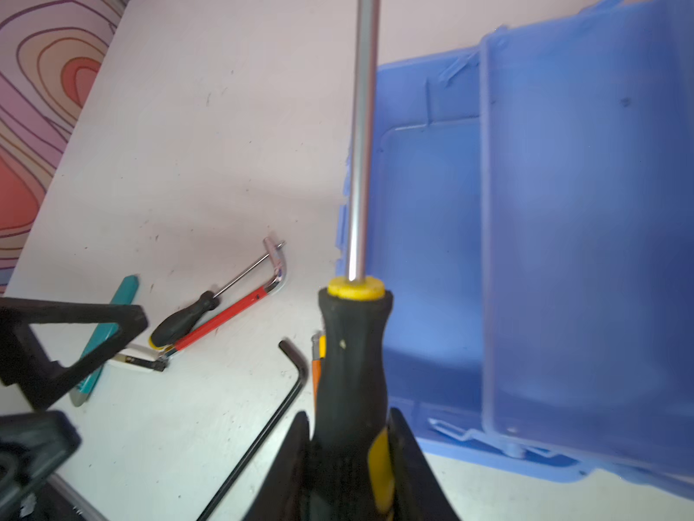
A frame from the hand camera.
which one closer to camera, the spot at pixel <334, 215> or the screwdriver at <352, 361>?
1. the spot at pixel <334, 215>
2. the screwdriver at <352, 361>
2.
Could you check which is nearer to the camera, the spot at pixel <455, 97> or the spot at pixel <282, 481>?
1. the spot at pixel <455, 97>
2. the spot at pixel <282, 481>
2.
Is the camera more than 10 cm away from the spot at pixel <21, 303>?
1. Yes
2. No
1.
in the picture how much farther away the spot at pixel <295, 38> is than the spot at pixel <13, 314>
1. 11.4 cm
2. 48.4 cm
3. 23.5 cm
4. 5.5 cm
3.
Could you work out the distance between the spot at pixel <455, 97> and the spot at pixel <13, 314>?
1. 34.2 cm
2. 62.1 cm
1.
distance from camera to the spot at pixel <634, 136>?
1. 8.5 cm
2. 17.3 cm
2.
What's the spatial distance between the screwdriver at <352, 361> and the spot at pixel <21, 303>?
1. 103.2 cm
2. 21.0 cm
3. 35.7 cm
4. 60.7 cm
2.
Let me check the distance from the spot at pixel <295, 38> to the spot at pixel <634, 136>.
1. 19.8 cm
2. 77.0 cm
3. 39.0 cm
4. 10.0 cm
3.
